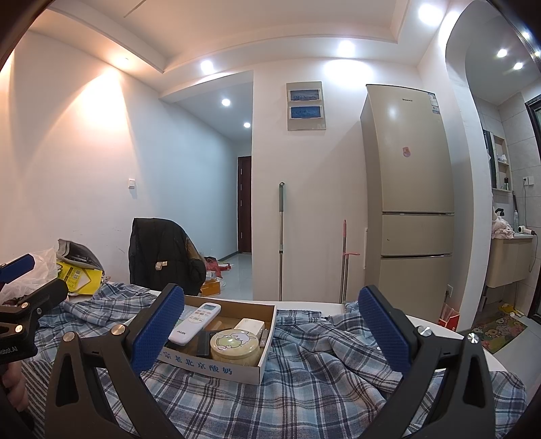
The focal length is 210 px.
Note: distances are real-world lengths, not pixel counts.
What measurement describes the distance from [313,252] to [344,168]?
28.33 inches

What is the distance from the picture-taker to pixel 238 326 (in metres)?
0.344

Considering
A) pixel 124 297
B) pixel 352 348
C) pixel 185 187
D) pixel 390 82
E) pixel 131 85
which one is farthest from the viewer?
pixel 185 187

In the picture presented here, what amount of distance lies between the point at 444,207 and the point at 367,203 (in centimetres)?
64.1

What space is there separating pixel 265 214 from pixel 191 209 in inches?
66.49

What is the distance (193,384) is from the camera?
20.5 centimetres

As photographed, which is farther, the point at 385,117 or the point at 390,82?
the point at 390,82

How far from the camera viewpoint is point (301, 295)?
65.65 inches

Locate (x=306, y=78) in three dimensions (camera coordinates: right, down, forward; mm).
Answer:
(345, -1366, 1550)

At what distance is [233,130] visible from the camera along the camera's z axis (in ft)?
11.909

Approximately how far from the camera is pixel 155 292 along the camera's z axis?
0.527 metres

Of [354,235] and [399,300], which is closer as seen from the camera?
[399,300]

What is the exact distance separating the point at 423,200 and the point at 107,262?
2549mm

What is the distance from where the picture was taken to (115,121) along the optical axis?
1.442 metres

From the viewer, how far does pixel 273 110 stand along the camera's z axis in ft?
5.422

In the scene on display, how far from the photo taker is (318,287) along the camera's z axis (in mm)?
1629

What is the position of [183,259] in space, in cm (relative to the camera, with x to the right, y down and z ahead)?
(-64.4, 25.3, 145.5)

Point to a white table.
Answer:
(445, 330)
